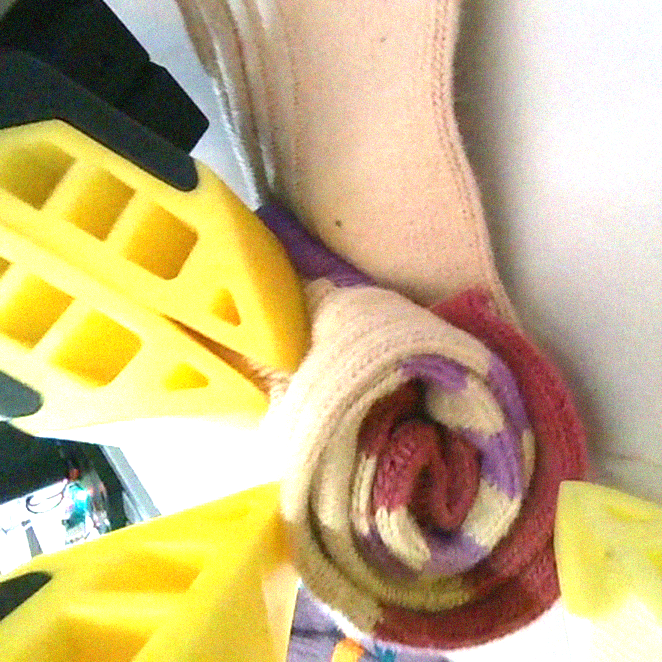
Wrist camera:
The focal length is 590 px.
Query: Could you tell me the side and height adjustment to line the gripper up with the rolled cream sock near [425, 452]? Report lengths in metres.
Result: 0.00 m to the left, 0.01 m up
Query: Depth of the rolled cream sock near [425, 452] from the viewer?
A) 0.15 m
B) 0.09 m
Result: B) 0.09 m
